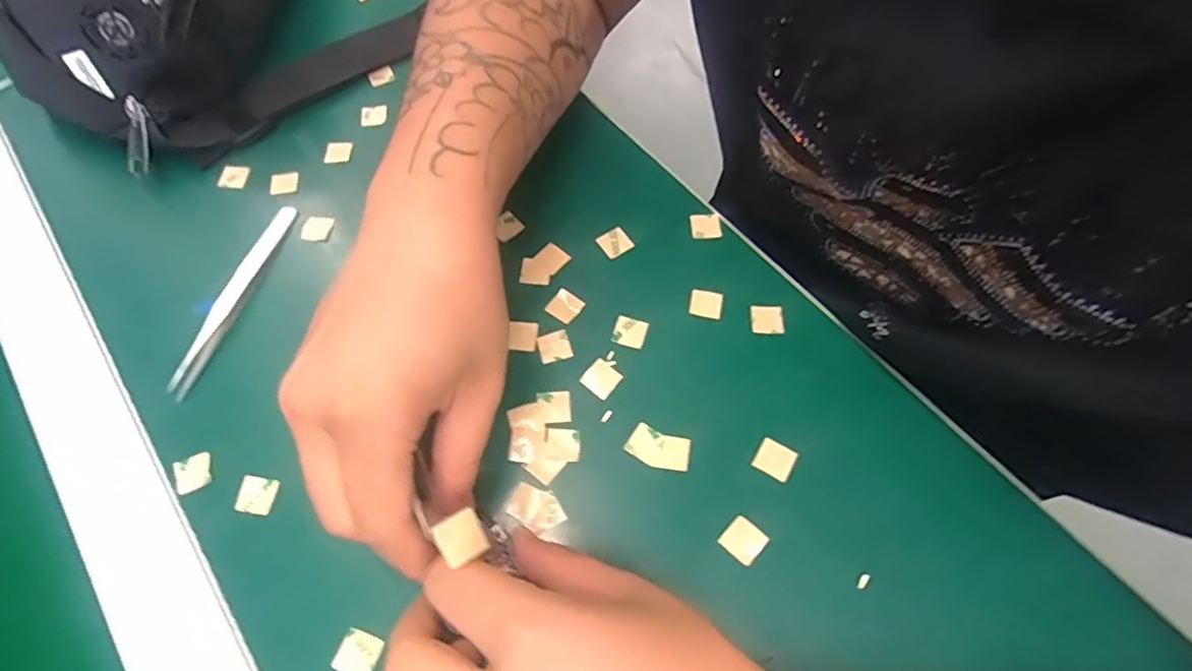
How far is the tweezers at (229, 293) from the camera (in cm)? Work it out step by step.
Edge pixels: (287, 206), (173, 396)
True span parallel to the image plane ≈ 11.6 cm
Span in the image = sqrt((287 - 173)^2 + (396 - 206)^2) = 222 px
Focal length ≈ 600 px
Distance = focal length * true span / span in the image = 600 * 11.6 / 222 = 31.4 cm
